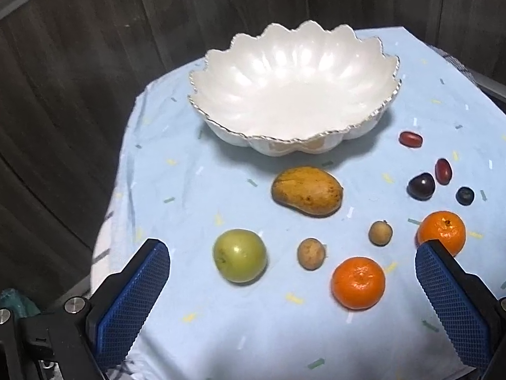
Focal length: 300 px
The green fruit at pixel (239, 251) sits 241 mm from the camera.
The width across the green fruit at pixel (239, 251) works out to 46 mm.
Between the white bowl and the small tan fruit at pixel (310, 248), the one more in the foreground is the small tan fruit.
